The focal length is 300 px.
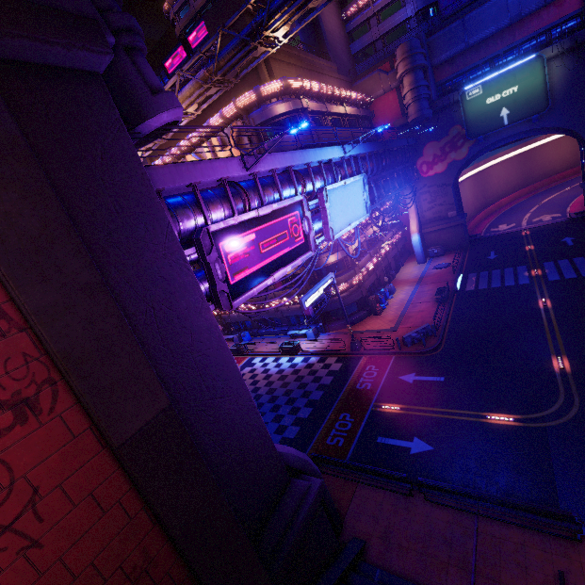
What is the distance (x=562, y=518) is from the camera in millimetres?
9823

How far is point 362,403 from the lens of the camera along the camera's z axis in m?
20.0

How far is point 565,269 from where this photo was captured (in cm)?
2677

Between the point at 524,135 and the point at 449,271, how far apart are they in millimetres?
18471

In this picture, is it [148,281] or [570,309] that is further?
[570,309]

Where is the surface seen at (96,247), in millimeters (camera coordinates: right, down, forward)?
(-4322, -992, 6640)

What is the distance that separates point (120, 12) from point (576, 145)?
261 ft

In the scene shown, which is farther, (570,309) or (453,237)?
(453,237)

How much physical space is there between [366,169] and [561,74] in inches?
985

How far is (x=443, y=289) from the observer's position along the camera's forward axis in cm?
2945

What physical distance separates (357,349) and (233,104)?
23.5m

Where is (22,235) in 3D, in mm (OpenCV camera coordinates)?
(-4257, -886, 4736)

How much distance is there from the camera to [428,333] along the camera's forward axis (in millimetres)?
24219

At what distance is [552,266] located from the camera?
28.3m

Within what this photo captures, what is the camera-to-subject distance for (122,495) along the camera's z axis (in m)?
5.61

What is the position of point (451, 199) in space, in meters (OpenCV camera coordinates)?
(21.05, -12.30, 40.12)

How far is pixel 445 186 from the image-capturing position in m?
40.0

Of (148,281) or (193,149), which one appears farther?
(193,149)

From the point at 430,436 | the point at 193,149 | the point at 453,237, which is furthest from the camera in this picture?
the point at 453,237

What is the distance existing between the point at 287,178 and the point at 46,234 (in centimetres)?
1228

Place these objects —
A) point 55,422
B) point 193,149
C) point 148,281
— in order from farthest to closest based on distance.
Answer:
point 193,149 > point 148,281 > point 55,422

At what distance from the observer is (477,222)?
50.5 m

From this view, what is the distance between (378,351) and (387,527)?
45.2 ft
